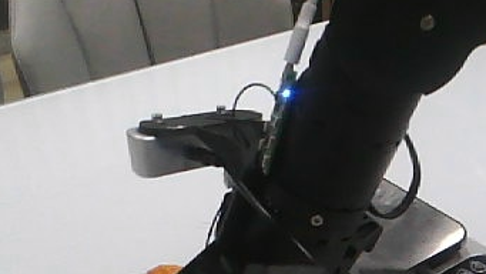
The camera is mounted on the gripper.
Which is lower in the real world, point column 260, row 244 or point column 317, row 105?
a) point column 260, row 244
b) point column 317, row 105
a) point column 260, row 244
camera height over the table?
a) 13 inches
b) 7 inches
a) 13 inches
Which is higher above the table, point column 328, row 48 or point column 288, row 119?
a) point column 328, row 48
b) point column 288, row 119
a) point column 328, row 48
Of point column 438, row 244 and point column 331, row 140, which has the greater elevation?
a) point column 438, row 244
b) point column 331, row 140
b) point column 331, row 140
